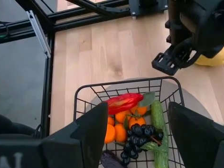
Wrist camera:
After going 9 cm forward, am I still short of the cucumber at pixel <158, 120>?
=> yes
After going 50 cm forward, am I still short of the red chili at pixel <124, 100>?
=> no
Which side of the fingers is the red chili at pixel <124, 100> on, and how far over?
=> left 0.2 cm
do i go right to grab the cucumber at pixel <158, 120>?
=> yes
